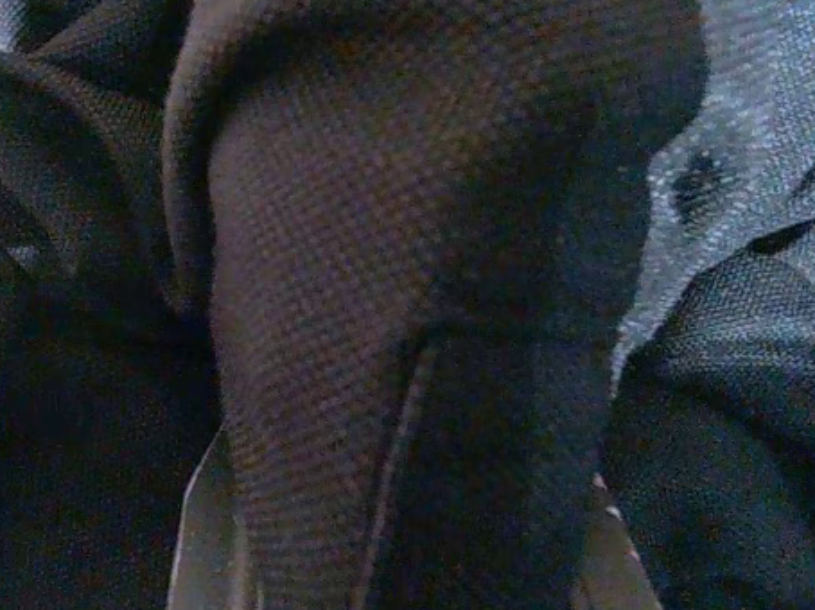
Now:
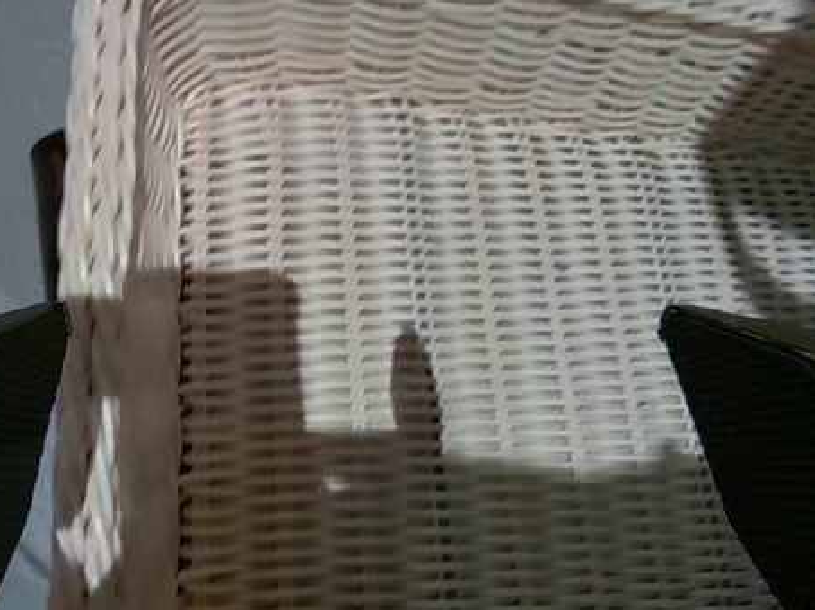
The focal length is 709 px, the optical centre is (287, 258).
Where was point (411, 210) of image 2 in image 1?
out of view
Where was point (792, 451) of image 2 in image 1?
on the gripper
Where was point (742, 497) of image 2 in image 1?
on the gripper
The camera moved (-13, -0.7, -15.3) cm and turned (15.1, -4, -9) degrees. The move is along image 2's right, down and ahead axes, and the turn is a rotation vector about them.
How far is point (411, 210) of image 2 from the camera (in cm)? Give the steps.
In image 1: out of view, so can't triangulate
Depth by eye ≈ 24.0 cm
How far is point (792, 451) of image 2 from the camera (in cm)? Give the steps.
In image 1: it moves with the camera, so can't triangulate
Depth by eye ≈ 8.1 cm
